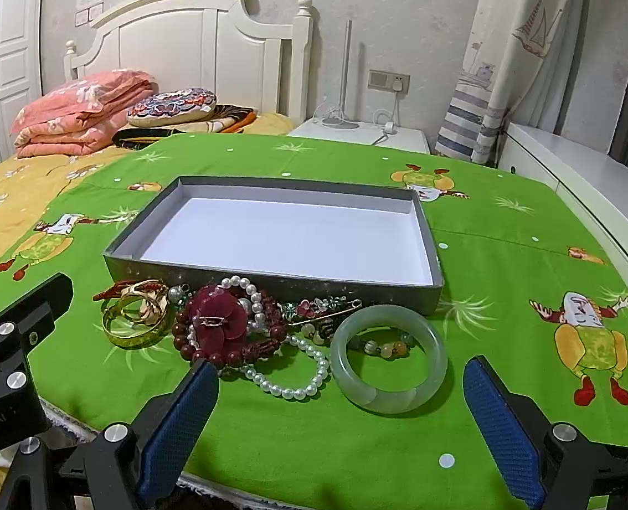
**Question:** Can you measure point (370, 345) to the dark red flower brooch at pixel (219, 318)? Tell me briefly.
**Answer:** That's roughly 104 millimetres.

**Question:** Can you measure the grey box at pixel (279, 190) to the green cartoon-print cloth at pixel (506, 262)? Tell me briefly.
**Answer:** That's roughly 270 millimetres.

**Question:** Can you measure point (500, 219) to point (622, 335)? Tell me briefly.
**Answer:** That's roughly 226 millimetres.

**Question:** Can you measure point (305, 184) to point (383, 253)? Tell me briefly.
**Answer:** That's roughly 129 millimetres.

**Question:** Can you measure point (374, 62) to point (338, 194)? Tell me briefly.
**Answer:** That's roughly 1185 millimetres.

